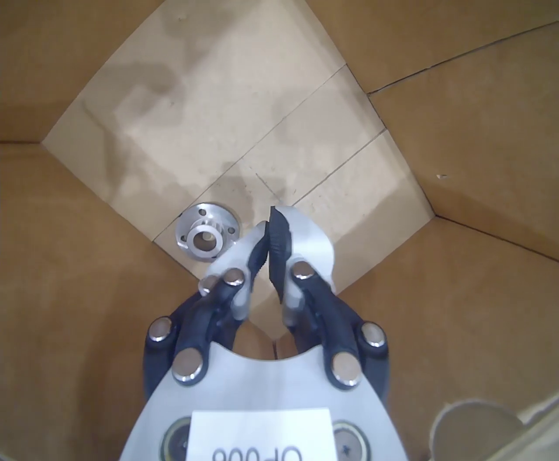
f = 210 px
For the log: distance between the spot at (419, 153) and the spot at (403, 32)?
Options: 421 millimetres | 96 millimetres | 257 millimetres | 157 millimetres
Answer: 96 millimetres
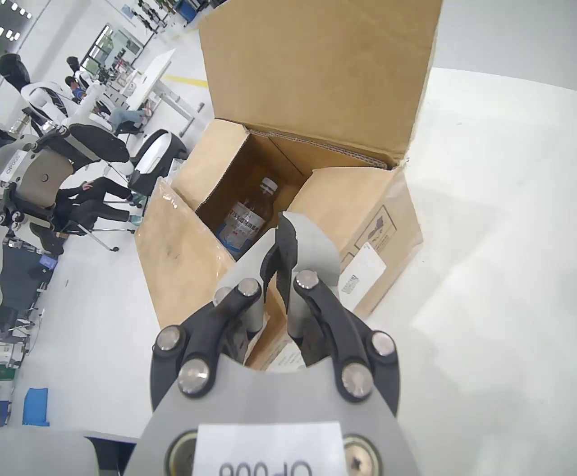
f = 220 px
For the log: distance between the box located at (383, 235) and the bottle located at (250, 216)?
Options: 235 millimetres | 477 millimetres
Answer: 235 millimetres
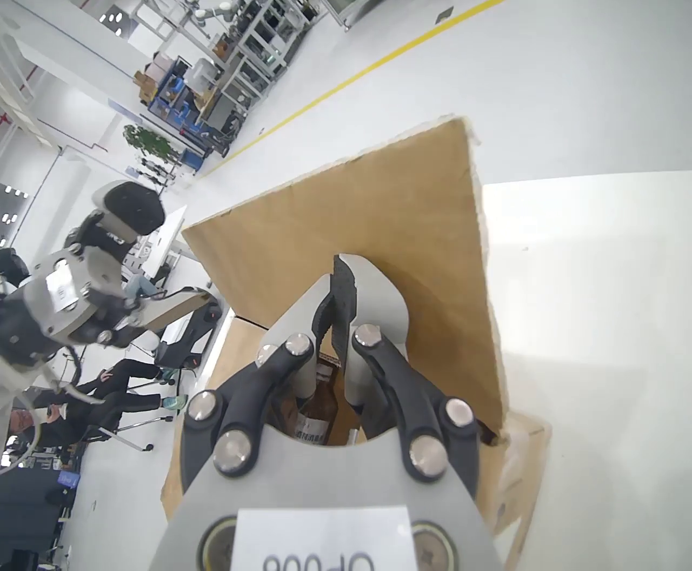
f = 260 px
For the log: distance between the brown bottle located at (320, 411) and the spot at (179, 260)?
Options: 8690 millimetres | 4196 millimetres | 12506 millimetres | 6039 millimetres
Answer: 4196 millimetres
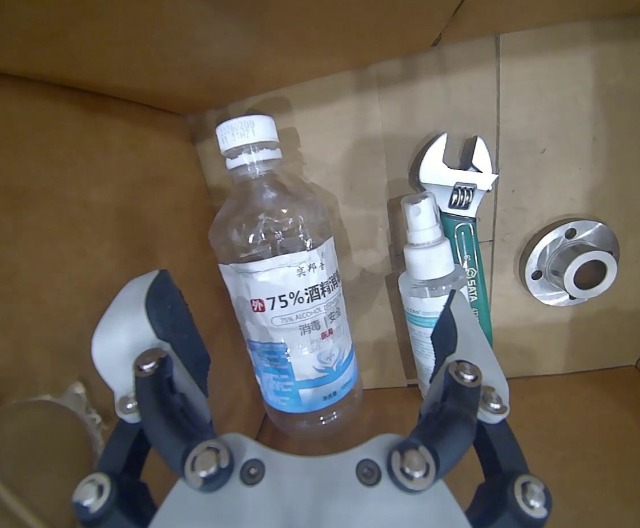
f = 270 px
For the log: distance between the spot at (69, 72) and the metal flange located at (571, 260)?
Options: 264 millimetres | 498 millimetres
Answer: 264 millimetres
